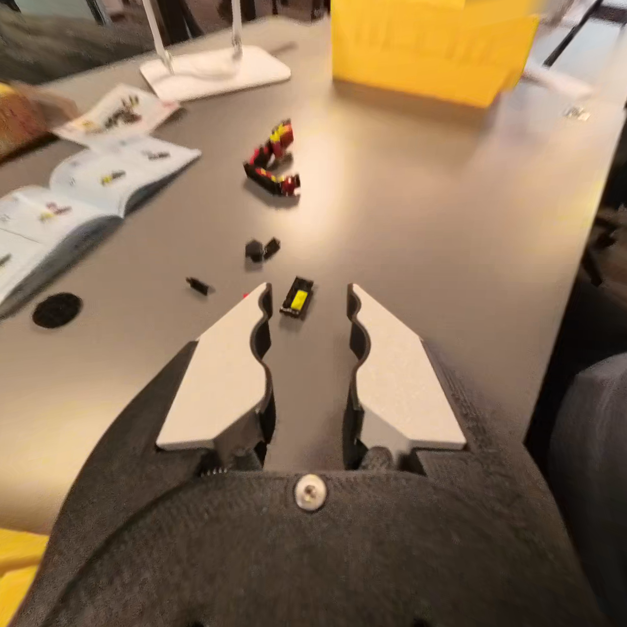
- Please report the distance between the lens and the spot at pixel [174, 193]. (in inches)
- The camera is 11.4 in from the spot at pixel [174, 193].
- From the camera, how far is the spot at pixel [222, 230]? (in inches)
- That's 10.4 in.
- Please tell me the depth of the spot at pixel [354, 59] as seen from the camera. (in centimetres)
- Somewhere near 42.7 cm.
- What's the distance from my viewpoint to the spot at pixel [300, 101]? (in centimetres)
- That's 41.3 cm.
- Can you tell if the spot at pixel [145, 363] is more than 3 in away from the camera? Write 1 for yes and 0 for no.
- 1
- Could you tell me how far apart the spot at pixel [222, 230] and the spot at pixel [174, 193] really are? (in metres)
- approx 0.082 m
